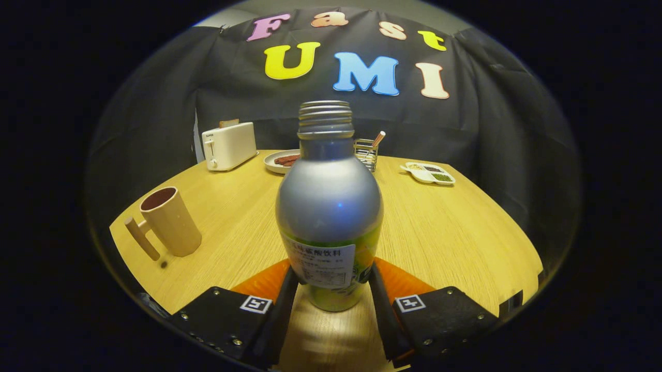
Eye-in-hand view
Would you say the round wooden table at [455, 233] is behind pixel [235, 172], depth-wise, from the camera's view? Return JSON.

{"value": false}

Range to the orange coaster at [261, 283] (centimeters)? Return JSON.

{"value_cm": 9.3}

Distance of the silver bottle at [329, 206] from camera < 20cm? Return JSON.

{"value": true}

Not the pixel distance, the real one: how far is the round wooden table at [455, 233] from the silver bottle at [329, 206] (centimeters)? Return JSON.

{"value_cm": 27.7}

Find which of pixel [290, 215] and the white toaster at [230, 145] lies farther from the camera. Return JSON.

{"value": "white toaster at [230, 145]"}

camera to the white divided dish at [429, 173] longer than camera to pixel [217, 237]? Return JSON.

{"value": true}

